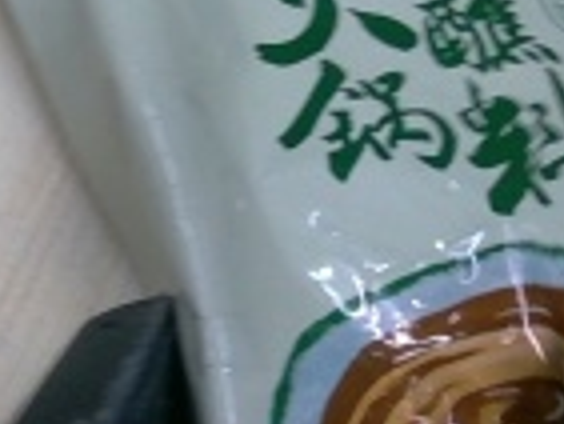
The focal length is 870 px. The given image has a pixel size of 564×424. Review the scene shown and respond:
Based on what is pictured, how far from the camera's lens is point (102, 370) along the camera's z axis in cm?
7.3

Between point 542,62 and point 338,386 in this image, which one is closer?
point 338,386

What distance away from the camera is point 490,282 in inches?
4.15

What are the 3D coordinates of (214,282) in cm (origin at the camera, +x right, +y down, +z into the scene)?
(-0.7, 0.7, 8.6)

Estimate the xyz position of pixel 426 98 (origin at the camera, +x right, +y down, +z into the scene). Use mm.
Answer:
(20, -15, 122)

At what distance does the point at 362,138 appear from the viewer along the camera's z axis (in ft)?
0.376

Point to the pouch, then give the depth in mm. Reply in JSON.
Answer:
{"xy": [430, 234], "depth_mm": 107}

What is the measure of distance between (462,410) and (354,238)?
2.3cm

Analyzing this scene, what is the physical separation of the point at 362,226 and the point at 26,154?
0.173 feet

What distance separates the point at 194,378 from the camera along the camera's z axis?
0.082 meters

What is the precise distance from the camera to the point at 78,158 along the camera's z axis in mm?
125

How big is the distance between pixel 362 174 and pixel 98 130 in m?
0.036

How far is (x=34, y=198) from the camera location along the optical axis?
122 mm

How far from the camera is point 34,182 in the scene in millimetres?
123

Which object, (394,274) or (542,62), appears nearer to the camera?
(394,274)

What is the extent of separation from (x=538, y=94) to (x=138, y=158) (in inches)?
2.47

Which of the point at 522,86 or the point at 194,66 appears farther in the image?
the point at 522,86

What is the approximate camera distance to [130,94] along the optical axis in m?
0.096
